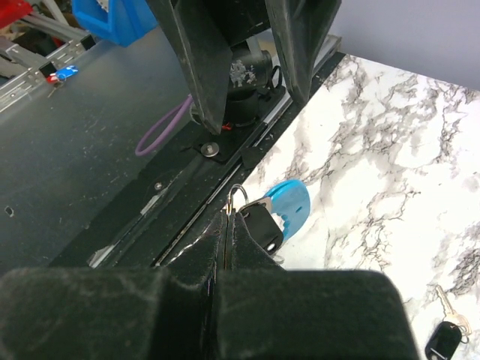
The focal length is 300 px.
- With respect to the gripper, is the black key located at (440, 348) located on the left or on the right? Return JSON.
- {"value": "right"}
